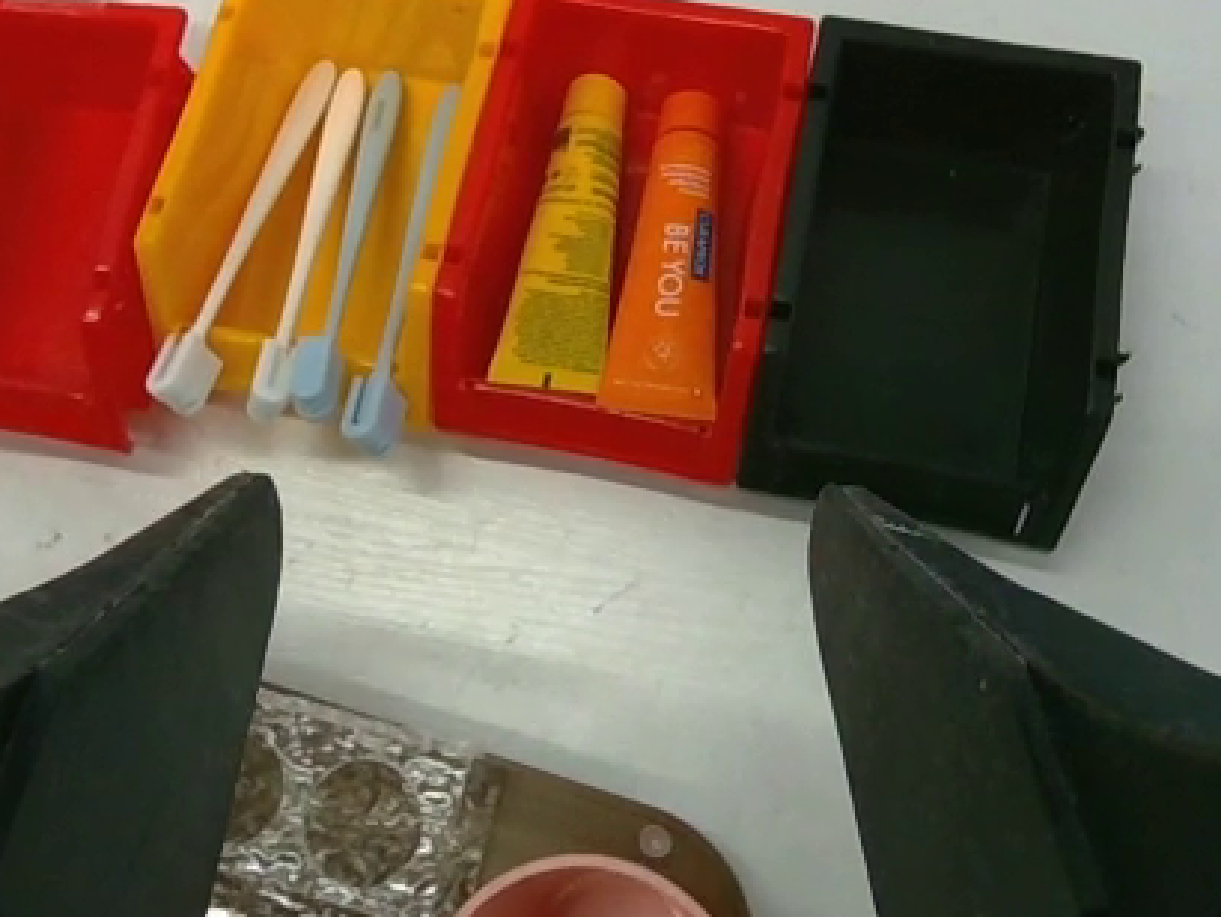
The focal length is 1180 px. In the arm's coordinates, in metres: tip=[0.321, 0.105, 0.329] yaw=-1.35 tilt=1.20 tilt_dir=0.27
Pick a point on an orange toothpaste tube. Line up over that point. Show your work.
Orange toothpaste tube: pixel (659, 373)
Where the gripper would land: (643, 680)
Offset right in the image: about 0.009 m
Offset up in the image: about 0.111 m
Image right, in the arm's axes = (cos(yaw), sin(yaw)) = (cos(-1.35), sin(-1.35)) = (0.219, -0.976)
Image up, in the arm's axes = (-sin(yaw), cos(yaw)) = (0.976, 0.219)
Move = offset right * image right + offset up * image up = 0.009 * (0.219, -0.976) + 0.111 * (0.976, 0.219) = (0.110, 0.016) m
New position = tip + move = (0.321, 0.105) + (0.110, 0.016) = (0.431, 0.121) m
Length of the move = sqrt(0.110^2 + 0.016^2) = 0.111 m
Already lined up (within 0.02 m)? 0.111 >= 0.02, so no
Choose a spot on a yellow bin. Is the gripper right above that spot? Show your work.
Yellow bin: pixel (293, 10)
Where the gripper would land: (643, 680)
Offset right in the image: about -0.147 m
Offset up in the image: about 0.280 m
Image right, in the arm's axes = (cos(yaw), sin(yaw)) = (cos(-1.35), sin(-1.35)) = (0.219, -0.976)
Image up, in the arm's axes = (-sin(yaw), cos(yaw)) = (0.976, 0.219)
Move = offset right * image right + offset up * image up = -0.147 * (0.219, -0.976) + 0.280 * (0.976, 0.219) = (0.241, 0.205) m
New position = tip + move = (0.321, 0.105) + (0.241, 0.205) = (0.562, 0.310) m
Length of the move = sqrt(0.241^2 + 0.205^2) = 0.316 m
Lined up (within 0.02 m)? 0.316 >= 0.02, so no
